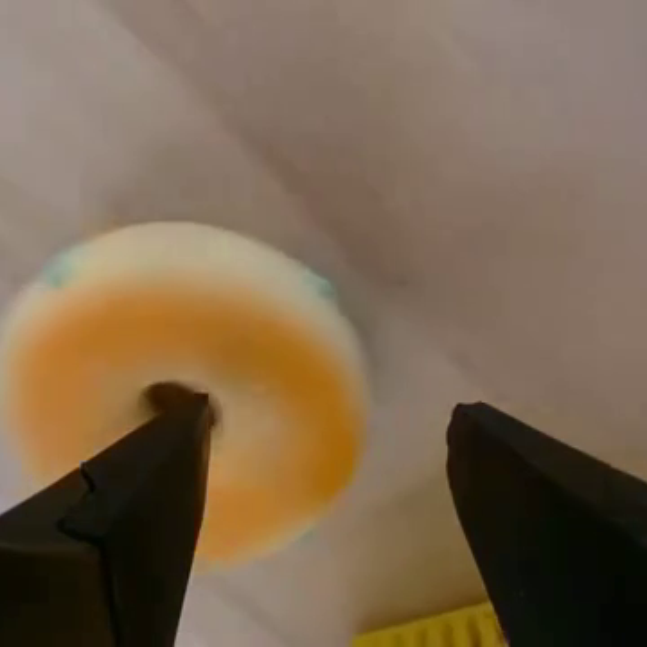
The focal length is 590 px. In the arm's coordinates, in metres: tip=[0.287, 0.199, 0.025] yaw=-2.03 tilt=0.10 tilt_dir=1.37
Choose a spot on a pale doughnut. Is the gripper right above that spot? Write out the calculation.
Pale doughnut: pixel (169, 302)
Going straight down, the gripper lands at: (334, 386)
Offset right in the picture ≈ -0.032 m
Offset up in the picture ≈ 0.019 m
Picture right, in the arm's axes = (cos(yaw), sin(yaw)) = (cos(-2.03), sin(-2.03)) = (-0.443, -0.896)
Picture up, in the arm's axes = (-sin(yaw), cos(yaw)) = (0.896, -0.443)
Move = offset right × picture right + offset up × picture up = -0.032 × (-0.443, -0.896) + 0.019 × (0.896, -0.443) = (0.031, 0.020) m
Goal = tip + move = (0.287, 0.199) + (0.031, 0.020) = (0.318, 0.219) m
Length of the move = √(0.031² + 0.020²) = 0.037 m
Lined up (within 0.02 m)? 0.037 ≥ 0.02, so no
